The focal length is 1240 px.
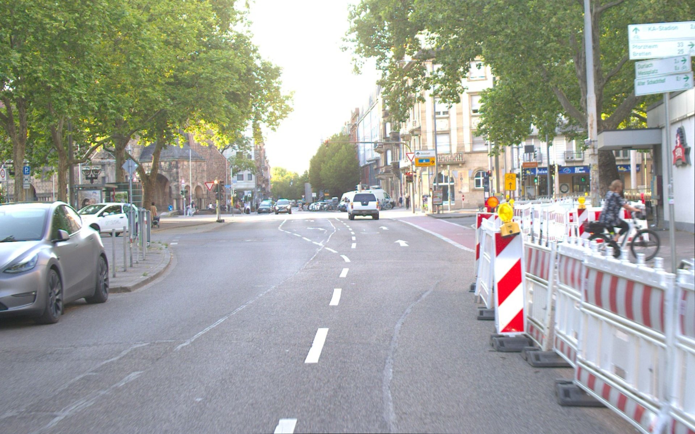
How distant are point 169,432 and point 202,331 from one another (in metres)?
6.38

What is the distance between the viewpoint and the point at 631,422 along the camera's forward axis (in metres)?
7.85

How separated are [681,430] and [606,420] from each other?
1804 mm

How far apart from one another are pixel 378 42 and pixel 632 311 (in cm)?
4473

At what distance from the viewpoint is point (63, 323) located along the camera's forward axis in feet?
52.1

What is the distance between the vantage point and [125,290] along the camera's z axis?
2087 cm

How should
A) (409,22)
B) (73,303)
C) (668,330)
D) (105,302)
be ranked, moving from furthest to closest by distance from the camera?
(409,22)
(105,302)
(73,303)
(668,330)

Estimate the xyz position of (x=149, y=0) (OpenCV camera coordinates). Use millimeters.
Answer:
(-11369, -12250, 71919)

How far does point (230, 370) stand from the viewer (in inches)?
443

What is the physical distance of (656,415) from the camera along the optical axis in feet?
24.4

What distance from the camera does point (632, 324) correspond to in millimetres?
8060

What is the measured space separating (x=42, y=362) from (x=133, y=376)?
1685mm

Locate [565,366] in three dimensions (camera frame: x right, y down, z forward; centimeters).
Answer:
(197, 137, 1107)

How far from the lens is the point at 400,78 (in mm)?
56921

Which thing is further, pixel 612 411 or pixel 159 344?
pixel 159 344

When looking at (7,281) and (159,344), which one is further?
(7,281)

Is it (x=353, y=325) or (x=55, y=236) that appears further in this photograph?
(x=55, y=236)

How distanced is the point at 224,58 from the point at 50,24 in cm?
1516

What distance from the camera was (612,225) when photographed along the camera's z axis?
26379 mm

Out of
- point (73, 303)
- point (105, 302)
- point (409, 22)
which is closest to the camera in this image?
point (73, 303)

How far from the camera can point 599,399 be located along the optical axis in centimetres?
870

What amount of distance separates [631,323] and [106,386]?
4.50 m

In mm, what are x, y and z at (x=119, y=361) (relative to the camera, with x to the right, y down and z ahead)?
(-2173, 1426, 11931)
